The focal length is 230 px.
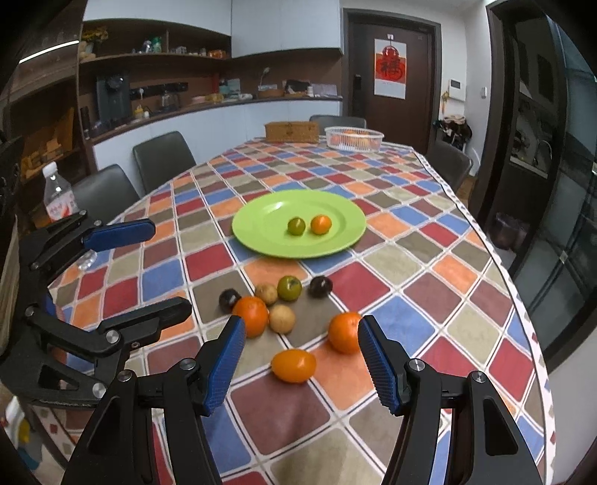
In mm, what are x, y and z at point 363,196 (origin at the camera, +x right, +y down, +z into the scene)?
(138, -136, 488)

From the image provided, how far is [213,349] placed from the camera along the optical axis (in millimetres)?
89

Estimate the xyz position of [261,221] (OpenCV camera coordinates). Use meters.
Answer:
(-0.071, -0.060, 0.388)

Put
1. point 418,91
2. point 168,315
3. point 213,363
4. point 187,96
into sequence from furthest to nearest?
point 418,91 > point 187,96 > point 168,315 > point 213,363

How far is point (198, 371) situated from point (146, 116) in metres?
1.794

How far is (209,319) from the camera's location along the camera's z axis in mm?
237

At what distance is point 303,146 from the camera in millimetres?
923

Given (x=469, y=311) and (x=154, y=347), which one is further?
(x=469, y=311)

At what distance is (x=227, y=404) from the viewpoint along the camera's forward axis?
164 mm

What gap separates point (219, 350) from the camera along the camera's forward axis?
3.49 inches

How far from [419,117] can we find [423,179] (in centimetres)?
195.4

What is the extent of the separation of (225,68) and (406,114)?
198.1cm

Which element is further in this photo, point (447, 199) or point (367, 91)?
point (367, 91)

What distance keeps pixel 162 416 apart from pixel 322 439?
0.144m

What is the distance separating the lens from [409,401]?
6.3 cm

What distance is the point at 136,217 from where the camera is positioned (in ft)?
1.485

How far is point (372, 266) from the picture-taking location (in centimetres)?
30.5

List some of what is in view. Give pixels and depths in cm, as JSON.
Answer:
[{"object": "smooth oval orange fruit", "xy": [294, 366], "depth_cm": 17.0}, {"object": "long table", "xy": [429, 238], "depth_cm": 35.7}]
